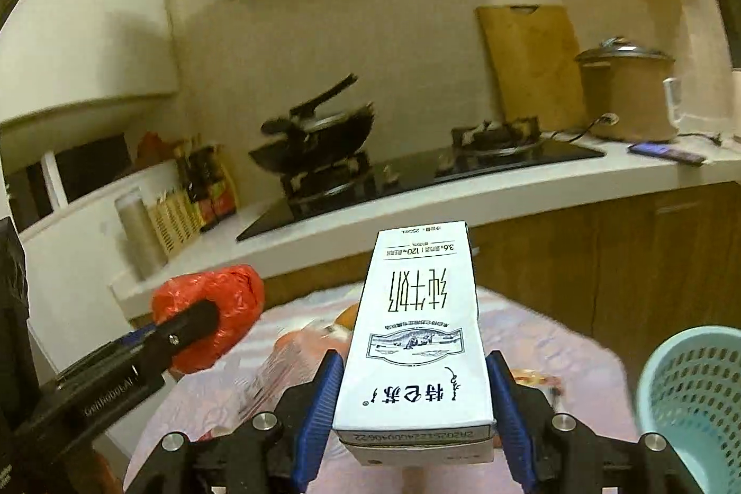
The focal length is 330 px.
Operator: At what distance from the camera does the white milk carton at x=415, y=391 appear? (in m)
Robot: Maybe 0.101 m.
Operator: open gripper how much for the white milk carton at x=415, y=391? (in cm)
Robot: About 4.8 cm across.
